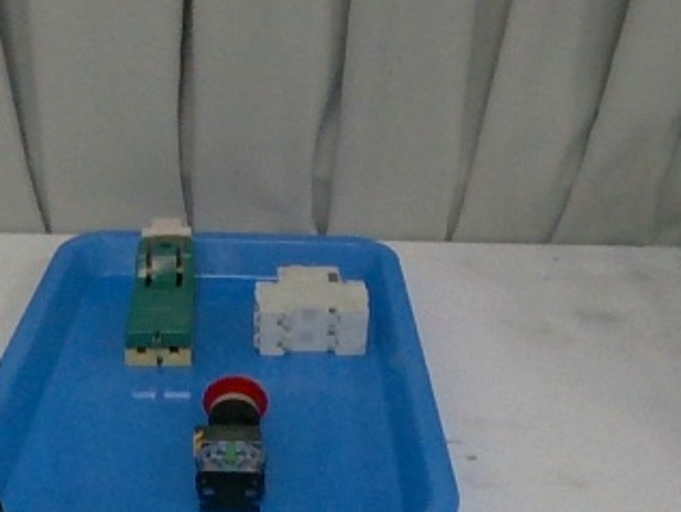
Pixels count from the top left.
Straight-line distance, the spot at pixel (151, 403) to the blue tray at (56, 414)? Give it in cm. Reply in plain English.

From the spot at pixel (151, 403) to the blue tray at (56, 414) it is 5.9 centimeters.

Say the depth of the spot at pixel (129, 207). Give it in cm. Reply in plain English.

The spot at pixel (129, 207) is at a depth of 72.7 centimeters.

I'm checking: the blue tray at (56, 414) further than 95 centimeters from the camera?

no

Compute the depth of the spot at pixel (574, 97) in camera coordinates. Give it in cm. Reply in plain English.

The estimated depth of the spot at pixel (574, 97) from the camera is 71.0 centimeters.

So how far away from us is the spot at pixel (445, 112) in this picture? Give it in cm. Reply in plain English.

The spot at pixel (445, 112) sits 69.8 centimeters from the camera.

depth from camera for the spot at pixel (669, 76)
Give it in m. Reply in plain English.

The spot at pixel (669, 76) appears at a camera distance of 0.693 meters.

